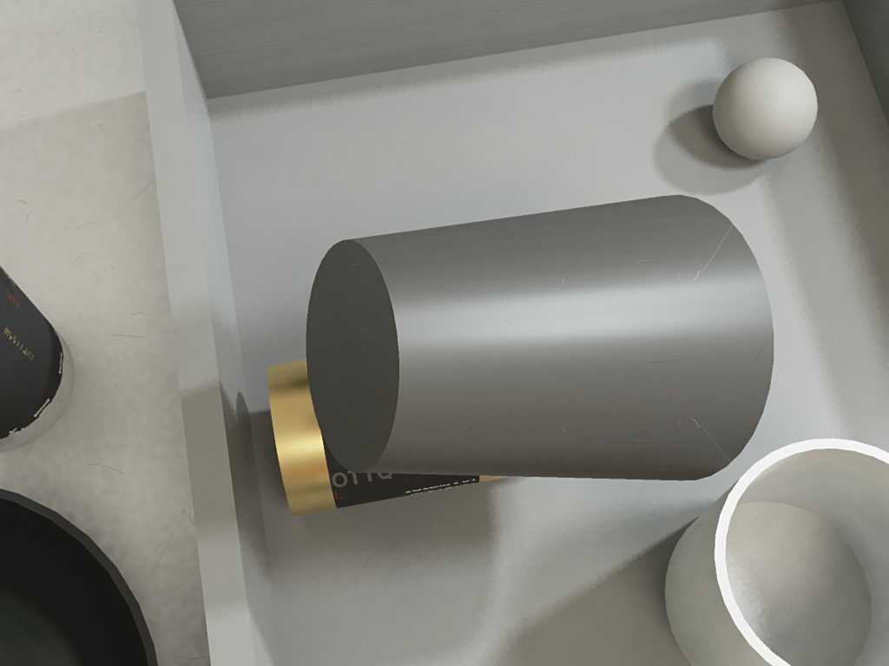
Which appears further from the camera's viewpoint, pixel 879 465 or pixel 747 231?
pixel 747 231

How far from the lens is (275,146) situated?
18.74 inches

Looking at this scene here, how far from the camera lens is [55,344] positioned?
1.390 ft

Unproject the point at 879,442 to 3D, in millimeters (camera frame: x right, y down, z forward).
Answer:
(162, 41, 434)

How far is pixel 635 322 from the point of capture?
1.007 ft

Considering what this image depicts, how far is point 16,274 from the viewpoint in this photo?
1.505 ft

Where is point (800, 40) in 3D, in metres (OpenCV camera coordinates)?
(0.152, -0.125, 0.496)

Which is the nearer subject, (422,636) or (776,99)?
(422,636)

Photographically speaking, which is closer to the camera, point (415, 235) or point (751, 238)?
point (415, 235)

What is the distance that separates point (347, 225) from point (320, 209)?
1.3 cm

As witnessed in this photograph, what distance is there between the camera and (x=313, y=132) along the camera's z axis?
47.8 cm

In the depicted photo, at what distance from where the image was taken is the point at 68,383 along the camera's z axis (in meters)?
0.436

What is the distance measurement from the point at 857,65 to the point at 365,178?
0.214m

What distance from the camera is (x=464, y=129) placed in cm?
47.9

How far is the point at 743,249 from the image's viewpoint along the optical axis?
32.8 cm

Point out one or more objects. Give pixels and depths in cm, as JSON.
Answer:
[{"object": "ball", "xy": [765, 108], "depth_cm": 44.2}]

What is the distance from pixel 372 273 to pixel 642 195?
0.670ft

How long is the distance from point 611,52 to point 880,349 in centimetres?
16.5
